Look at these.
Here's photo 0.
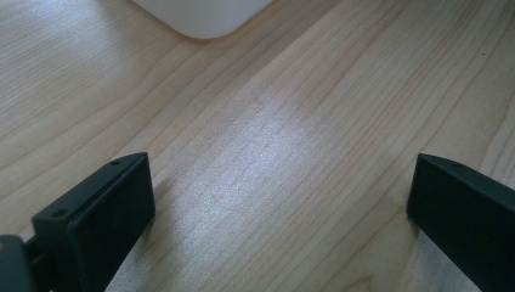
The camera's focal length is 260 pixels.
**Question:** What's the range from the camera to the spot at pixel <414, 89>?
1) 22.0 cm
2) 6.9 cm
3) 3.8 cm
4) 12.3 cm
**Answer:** 4

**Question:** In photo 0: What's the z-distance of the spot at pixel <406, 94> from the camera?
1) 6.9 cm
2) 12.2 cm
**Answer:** 2

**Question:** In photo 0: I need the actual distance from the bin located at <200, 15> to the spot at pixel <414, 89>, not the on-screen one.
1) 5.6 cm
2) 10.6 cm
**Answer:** 2

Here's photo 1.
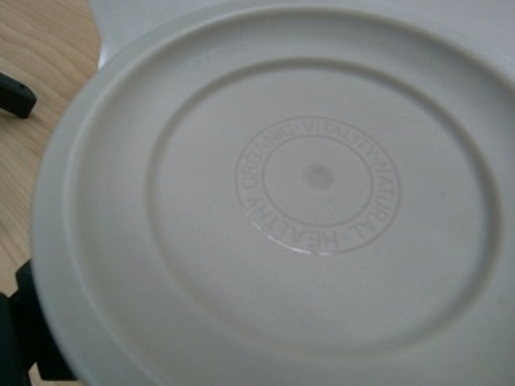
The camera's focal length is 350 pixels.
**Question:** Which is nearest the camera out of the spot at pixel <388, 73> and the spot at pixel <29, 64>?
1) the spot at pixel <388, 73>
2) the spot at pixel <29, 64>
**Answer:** 1

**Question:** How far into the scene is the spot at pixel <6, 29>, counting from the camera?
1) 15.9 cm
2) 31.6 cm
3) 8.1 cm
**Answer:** 2

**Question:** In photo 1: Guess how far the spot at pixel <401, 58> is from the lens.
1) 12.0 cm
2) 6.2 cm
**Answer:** 1

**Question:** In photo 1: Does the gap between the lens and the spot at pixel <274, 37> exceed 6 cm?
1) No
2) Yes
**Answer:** 2

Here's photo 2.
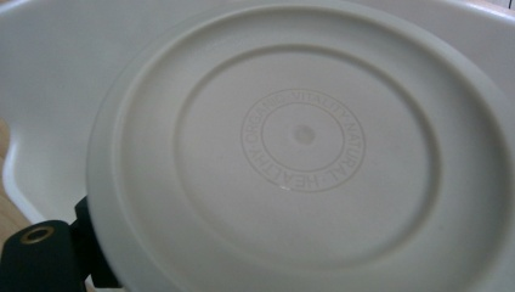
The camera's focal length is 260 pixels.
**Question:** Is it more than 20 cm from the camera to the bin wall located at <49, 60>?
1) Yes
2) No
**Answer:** 2

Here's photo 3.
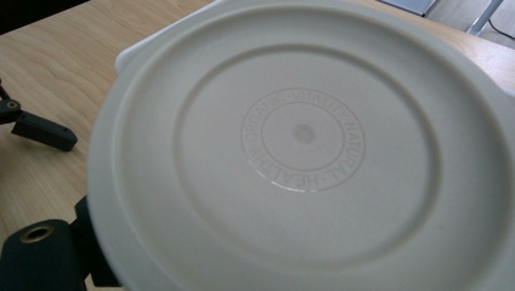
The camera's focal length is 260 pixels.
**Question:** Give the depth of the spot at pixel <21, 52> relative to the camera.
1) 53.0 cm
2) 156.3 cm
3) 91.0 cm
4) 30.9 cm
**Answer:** 4

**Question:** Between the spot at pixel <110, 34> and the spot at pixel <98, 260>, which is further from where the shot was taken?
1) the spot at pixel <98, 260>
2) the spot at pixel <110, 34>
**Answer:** 2

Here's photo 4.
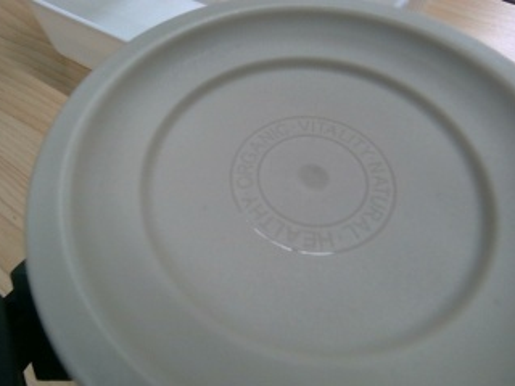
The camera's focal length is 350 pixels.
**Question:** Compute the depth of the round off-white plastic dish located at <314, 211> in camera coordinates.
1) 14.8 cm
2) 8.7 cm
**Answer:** 2

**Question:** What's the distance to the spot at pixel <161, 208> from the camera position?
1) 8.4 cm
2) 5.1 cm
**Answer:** 1

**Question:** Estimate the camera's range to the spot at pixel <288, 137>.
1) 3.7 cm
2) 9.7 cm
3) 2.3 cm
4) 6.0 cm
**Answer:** 2

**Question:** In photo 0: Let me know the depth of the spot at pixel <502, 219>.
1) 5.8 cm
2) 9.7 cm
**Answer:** 1

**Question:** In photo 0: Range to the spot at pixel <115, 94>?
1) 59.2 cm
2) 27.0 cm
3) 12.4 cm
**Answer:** 3

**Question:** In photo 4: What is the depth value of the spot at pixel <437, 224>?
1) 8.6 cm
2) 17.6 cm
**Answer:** 1

